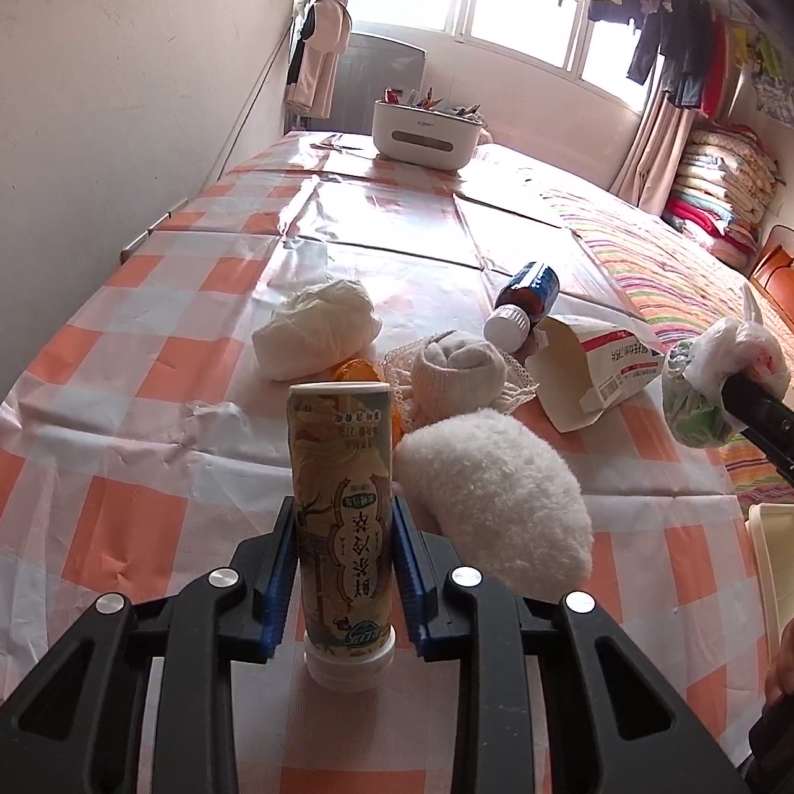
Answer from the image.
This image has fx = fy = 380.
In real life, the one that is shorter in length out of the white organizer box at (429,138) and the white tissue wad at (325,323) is the white tissue wad.
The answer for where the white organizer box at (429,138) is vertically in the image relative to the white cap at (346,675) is up.
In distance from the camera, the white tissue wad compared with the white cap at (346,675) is farther.
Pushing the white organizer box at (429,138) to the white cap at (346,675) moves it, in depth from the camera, closer
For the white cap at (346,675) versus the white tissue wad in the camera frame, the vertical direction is down.
